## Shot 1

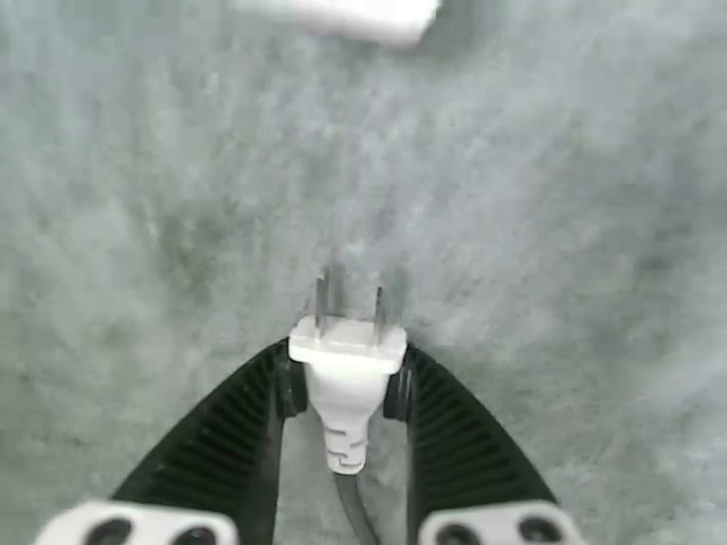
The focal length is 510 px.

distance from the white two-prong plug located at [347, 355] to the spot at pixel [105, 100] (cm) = 6.8
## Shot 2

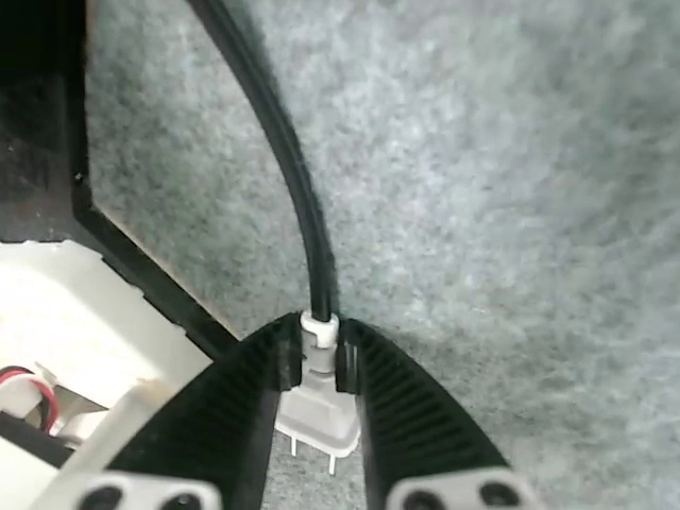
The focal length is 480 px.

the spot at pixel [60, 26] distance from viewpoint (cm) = 9.3
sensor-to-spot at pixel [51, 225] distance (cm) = 12.5
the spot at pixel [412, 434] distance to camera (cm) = 8.9
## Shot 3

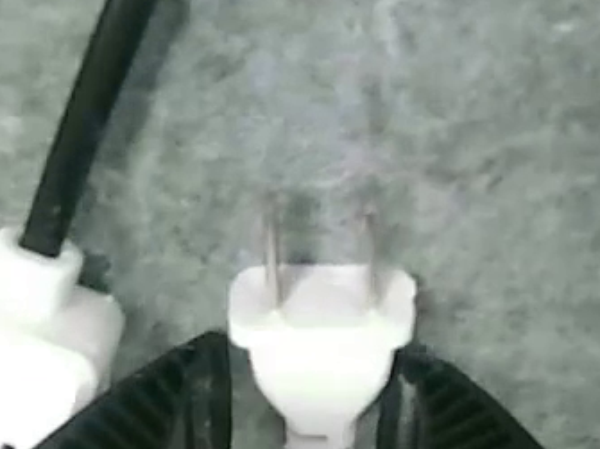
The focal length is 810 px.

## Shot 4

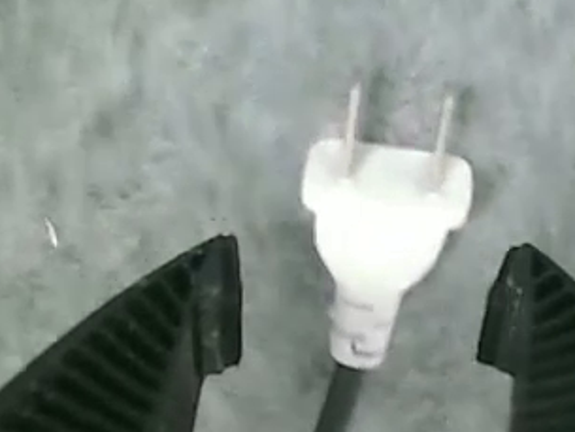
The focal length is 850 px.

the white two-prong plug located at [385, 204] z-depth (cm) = 13.0
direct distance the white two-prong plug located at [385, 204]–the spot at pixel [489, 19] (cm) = 3.2
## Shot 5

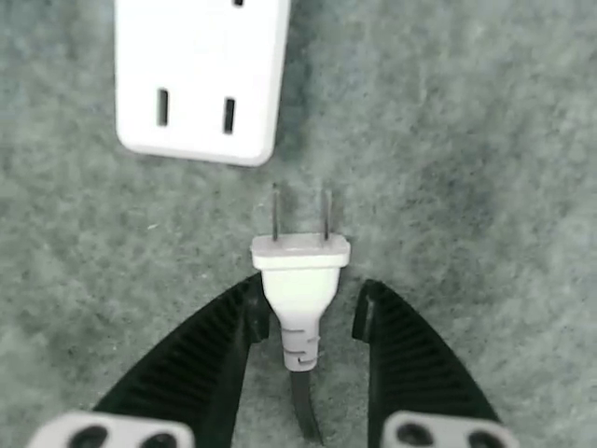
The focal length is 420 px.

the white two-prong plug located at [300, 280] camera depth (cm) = 10.8
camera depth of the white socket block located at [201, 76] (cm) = 7.9
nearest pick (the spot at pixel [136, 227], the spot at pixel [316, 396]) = spot at pixel [136, 227]
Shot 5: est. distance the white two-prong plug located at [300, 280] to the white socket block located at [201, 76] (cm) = 5.5
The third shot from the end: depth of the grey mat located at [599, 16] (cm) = 9.1
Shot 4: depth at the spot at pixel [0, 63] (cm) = 12.4
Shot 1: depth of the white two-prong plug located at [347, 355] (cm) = 10.6
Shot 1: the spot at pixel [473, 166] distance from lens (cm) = 10.0
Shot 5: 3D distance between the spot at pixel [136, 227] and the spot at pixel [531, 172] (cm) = 10.3
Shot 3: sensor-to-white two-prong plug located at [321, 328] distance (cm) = 10.3
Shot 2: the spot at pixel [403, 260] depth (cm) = 10.2
